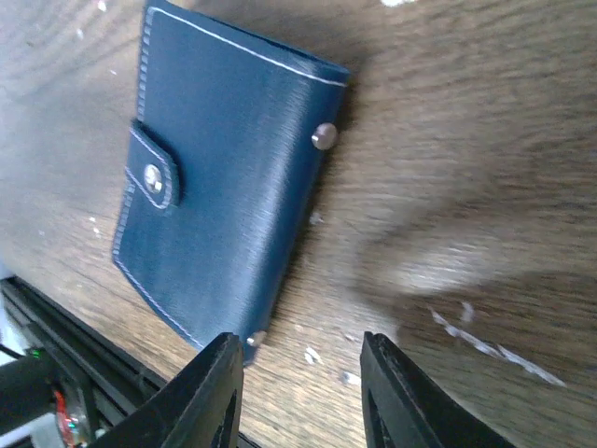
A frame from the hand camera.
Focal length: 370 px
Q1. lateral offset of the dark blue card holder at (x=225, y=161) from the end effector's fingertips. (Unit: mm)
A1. Roughly 22 mm left for the dark blue card holder at (x=225, y=161).

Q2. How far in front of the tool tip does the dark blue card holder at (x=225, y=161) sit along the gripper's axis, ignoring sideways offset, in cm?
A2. 2.8 cm from the fingertips.

